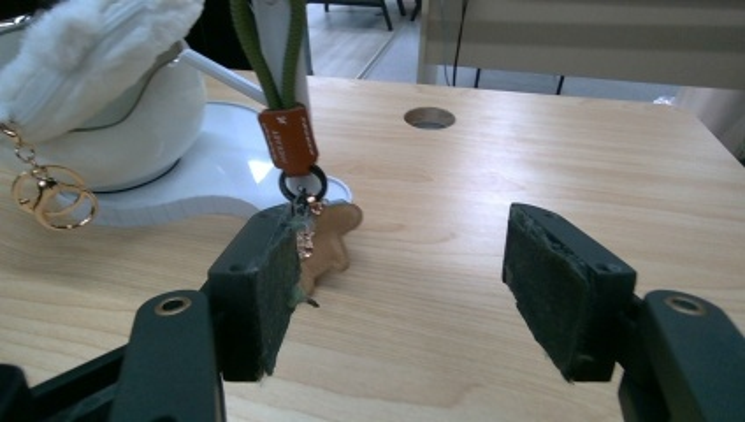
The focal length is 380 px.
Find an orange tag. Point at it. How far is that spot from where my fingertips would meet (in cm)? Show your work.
Where the fingertips would meet: at (401, 233), depth: about 11.2 cm
Orange tag: at (285, 123), depth: about 18.4 cm
Forward = object depth - fingertip depth = 18.4 - 11.2 = 7.2 cm
Right of the fingertips: about -5.0 cm
Down from the fingertips: about -4.8 cm
Straight-line distance = sqrt(forward^2 + right^2 + down^2) = sqrt(7.2^2 + (-5.0)^2 + (-4.8)^2) = 10.0 cm
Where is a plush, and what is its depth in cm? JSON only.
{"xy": [94, 41], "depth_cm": 16.7}
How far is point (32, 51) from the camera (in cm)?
16.3
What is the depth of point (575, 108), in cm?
38.5
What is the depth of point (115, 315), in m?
0.196
